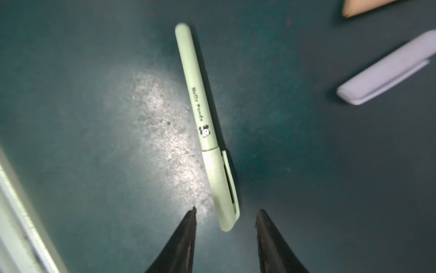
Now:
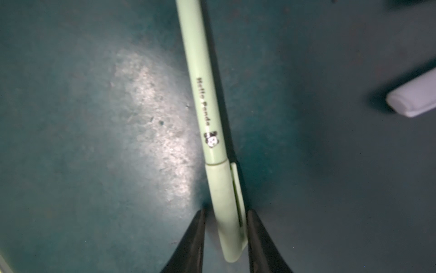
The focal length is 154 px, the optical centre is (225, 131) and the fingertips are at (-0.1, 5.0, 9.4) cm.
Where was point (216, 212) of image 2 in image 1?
[211, 188]
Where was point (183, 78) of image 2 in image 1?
[183, 89]
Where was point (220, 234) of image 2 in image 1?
[215, 206]
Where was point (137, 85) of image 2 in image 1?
[150, 96]
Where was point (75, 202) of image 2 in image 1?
[105, 189]
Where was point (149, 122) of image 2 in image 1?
[160, 123]
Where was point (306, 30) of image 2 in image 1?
[270, 48]
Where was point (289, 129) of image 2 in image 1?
[265, 121]
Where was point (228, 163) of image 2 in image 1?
[219, 149]
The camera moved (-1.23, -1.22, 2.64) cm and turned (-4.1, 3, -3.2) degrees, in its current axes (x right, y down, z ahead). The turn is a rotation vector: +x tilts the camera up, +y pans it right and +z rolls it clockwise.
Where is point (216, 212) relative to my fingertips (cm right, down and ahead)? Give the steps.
Match in image 1: (211, 188)
Lens distortion: small
Corrected for the turn = (211, 188) rotated by (4.1, -3, 3.2) degrees = (200, 175)
Parallax in y = 175 - 212 = -37 px
Pixels from centre = 175 - 131 = 44 px
Depth = (focal length · move down - pixels from centre · move ahead) / parallax = (154 · (-1.22) - 44 · 2.64) / (-37) = (-187.88 - 116.16) / (-37) = -304.04 / (-37) = 8.2 cm
Right of the camera ≈ -0.5 cm
Down from the camera ≈ 4.1 cm
From the fingertips = (right, down, depth) - fingertips = (-0.5, 4.1, 8.2) - (-0.1, 5.0, 9.4) = (-0.4, -0.9, -1.2) cm
Between the fingers? maybe
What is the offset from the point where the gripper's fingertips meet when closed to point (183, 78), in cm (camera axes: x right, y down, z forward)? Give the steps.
Match in image 1: (183, 89)
Lens distortion: small
Corrected for the turn = (183, 89) rotated by (4.1, -3, 3.2) degrees = (176, 74)
Parallax in x = 176 - 183 = -7 px, too small to triangulate
Depth ≈ 8.3 cm
Right of the camera ≈ -2.3 cm
Down from the camera ≈ -2.7 cm
From the fingertips = (right, down, depth) - fingertips = (-2.3, -2.7, 8.3) - (-0.1, 5.0, 9.4) = (-2.2, -7.7, -1.1) cm
Between the fingers? no
